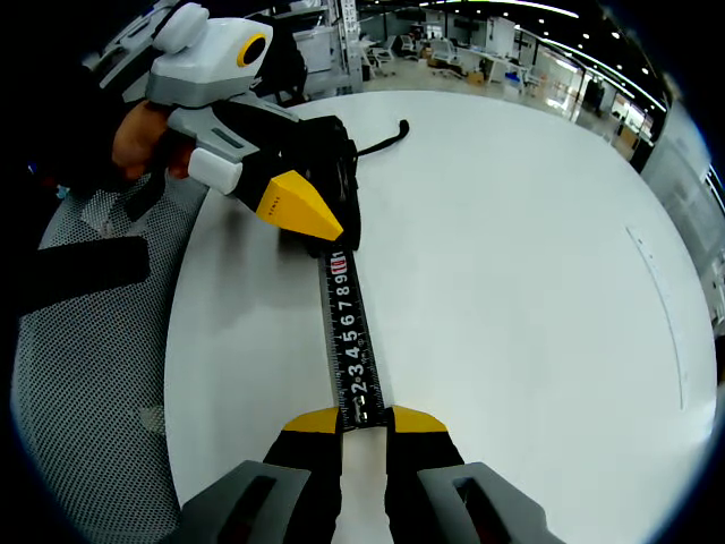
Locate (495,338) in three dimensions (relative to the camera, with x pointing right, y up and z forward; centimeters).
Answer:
(8.3, -3.2, 13.6)

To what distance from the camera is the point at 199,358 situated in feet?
0.48

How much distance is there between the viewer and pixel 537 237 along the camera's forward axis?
0.562ft

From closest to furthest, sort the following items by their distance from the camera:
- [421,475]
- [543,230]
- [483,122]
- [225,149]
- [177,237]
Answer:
[421,475], [225,149], [543,230], [177,237], [483,122]

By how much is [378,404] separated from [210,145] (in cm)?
16.8

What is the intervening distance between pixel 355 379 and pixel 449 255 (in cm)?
11.2

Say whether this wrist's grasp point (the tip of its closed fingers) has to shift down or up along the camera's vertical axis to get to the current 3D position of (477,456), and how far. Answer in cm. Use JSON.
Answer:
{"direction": "down", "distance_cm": 3.6}

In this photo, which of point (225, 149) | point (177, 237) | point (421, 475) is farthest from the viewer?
point (177, 237)

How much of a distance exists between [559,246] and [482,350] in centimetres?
13.3

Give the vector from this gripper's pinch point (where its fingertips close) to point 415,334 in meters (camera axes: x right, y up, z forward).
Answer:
(0.026, 0.033, 0.018)

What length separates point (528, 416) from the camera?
108mm

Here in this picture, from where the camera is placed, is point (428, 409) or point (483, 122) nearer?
point (428, 409)

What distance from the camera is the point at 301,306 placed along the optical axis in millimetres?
162

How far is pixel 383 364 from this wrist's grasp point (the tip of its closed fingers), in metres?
0.02

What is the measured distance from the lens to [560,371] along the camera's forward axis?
0.12 metres

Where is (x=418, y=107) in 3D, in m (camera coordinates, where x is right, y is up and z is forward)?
(0.094, 0.325, 0.334)

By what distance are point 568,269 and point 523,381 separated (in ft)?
0.36

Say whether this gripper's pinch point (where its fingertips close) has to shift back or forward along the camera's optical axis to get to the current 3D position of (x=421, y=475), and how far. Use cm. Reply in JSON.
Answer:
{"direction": "back", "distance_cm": 7.3}

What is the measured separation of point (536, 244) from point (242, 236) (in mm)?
266

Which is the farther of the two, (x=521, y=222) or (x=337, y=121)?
(x=521, y=222)

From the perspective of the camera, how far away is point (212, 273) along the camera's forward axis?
7.23 inches

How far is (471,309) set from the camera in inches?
5.80

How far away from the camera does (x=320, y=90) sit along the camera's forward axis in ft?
2.91

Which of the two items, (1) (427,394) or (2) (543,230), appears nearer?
(1) (427,394)

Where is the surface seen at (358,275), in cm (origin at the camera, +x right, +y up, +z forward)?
(-0.6, 0.9, 17.0)

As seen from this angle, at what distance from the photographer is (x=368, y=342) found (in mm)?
123

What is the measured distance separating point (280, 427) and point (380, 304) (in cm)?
10.3
